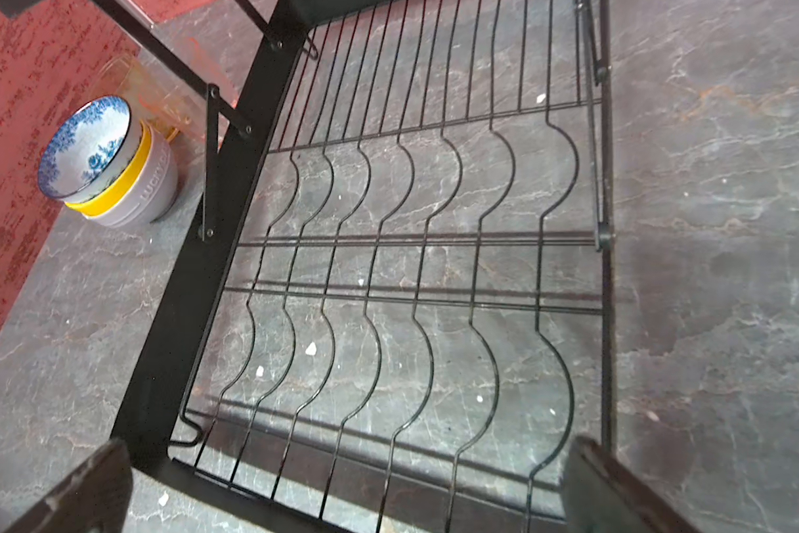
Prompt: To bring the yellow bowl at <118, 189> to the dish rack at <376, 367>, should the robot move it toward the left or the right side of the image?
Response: Right.

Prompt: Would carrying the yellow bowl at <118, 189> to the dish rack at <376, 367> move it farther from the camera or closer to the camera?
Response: Closer.

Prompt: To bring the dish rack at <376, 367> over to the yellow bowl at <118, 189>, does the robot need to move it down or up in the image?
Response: Up.

